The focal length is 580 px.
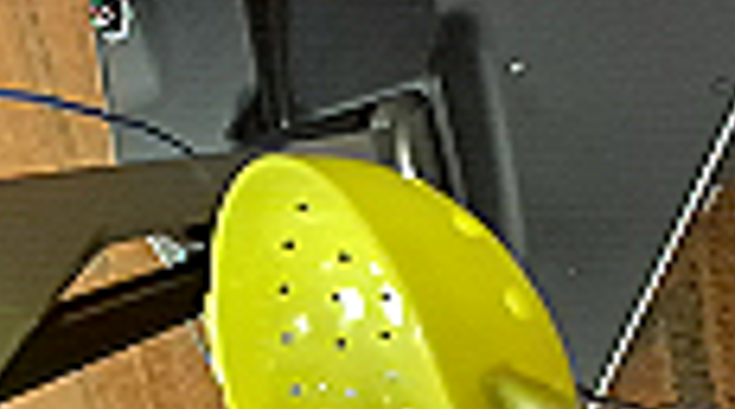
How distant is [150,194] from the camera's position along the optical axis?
238 millimetres

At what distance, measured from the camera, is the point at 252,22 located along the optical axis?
0.571 meters

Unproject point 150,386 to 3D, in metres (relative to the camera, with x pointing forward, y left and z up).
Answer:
(1.214, 0.443, -0.377)

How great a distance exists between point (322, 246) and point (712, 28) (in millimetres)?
304

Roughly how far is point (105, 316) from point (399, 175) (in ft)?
0.450

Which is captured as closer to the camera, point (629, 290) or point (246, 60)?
point (629, 290)

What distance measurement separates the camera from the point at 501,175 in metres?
0.423

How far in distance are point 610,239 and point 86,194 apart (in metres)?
0.320

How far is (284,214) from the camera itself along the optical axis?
0.636 ft

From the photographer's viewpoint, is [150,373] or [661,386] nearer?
[661,386]

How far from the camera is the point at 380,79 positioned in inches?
20.10

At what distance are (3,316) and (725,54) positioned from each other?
1.286 feet

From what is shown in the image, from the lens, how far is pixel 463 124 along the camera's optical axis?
41.8 centimetres

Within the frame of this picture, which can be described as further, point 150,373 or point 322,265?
point 150,373

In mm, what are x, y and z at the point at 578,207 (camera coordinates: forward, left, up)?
(400, -151, -2)

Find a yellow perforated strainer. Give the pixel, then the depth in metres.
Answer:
[367, 367], 0.192 metres

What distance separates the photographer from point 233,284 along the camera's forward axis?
20.5 centimetres

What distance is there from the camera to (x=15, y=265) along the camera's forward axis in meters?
0.196
